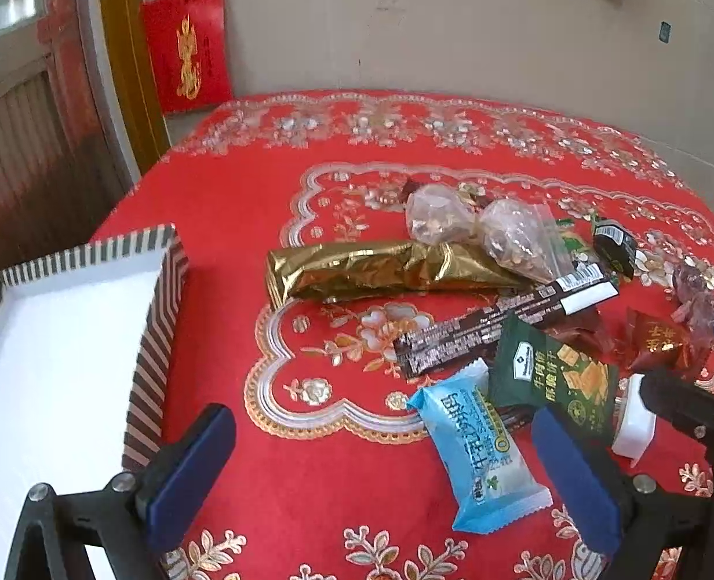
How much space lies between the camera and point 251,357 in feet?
0.656

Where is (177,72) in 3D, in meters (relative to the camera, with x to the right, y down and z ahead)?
(-0.350, -0.417, 0.525)

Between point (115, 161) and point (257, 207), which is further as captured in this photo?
point (115, 161)

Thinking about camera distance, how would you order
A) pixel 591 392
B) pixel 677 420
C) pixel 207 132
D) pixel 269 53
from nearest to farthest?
pixel 677 420 < pixel 591 392 < pixel 207 132 < pixel 269 53

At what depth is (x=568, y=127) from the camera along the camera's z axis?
1.613ft

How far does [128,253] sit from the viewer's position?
231mm

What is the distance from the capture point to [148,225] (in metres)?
0.298

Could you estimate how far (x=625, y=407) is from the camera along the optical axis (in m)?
0.141

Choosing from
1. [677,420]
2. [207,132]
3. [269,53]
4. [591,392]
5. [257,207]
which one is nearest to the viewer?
[677,420]

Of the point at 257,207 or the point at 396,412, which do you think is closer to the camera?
the point at 396,412

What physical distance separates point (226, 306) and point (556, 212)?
0.998ft

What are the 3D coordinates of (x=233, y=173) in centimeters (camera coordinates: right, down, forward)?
(-13.5, -12.6, 35.5)

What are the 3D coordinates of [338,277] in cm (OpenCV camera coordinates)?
(-1.1, -0.7, 20.4)

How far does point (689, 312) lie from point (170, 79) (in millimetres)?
838

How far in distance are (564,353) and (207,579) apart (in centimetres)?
22.0

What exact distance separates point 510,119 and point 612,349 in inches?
17.10

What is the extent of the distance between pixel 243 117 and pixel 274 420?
18.60 inches

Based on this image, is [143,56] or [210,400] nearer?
[210,400]

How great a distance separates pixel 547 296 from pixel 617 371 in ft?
0.232

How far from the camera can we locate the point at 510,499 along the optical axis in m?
0.126

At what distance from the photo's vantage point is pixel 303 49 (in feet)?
1.695

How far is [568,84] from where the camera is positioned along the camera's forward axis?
1.668 ft

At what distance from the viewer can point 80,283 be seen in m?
0.235
